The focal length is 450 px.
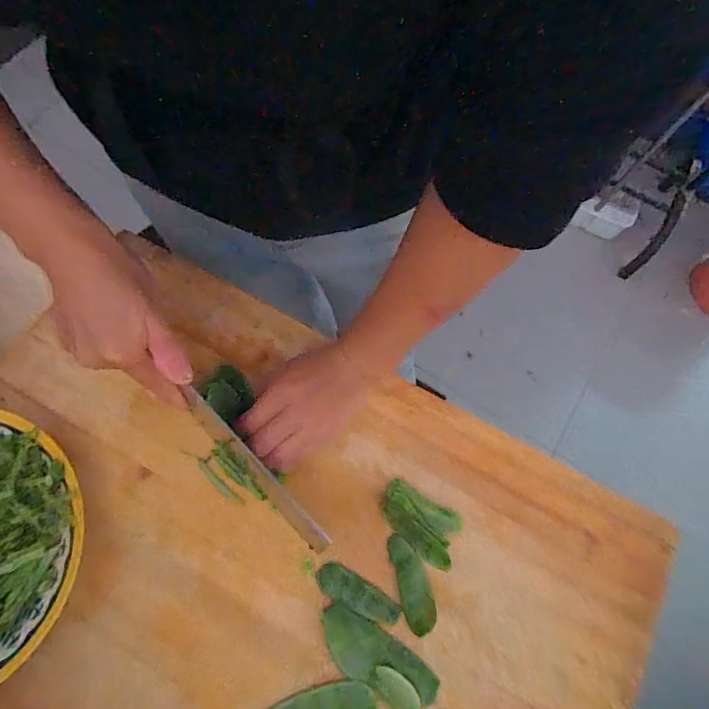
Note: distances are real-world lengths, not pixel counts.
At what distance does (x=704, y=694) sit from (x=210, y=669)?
1.383m

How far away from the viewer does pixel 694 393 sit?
132.3cm

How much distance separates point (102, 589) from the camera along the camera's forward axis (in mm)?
336

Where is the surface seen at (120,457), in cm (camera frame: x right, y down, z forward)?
(-19.0, 8.3, 36.7)

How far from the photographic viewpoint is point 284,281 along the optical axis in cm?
47.9

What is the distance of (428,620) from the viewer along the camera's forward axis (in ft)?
1.093

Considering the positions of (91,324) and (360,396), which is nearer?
(91,324)

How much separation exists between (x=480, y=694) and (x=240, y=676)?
0.560 feet

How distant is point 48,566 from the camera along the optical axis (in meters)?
0.313

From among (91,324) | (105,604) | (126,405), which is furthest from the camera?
(126,405)

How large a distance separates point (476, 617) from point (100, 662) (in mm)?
272

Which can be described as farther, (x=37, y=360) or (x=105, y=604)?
(x=37, y=360)

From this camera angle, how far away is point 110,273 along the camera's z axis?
29.1 centimetres

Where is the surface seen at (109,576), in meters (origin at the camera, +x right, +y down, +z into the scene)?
(-0.183, 0.166, 0.339)

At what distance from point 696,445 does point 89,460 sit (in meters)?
1.487

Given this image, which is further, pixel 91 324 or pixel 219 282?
pixel 219 282

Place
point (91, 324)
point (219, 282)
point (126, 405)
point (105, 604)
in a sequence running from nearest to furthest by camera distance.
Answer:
point (91, 324) → point (105, 604) → point (126, 405) → point (219, 282)

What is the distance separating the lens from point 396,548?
1.165 ft

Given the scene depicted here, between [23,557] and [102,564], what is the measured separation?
0.052 m

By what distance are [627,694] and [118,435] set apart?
1.404ft

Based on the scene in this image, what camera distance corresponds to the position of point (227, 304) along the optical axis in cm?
41.6

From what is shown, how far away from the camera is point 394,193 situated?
14.55 inches

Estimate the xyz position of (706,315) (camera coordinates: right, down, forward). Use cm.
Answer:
(101.2, -11.2, 130.1)
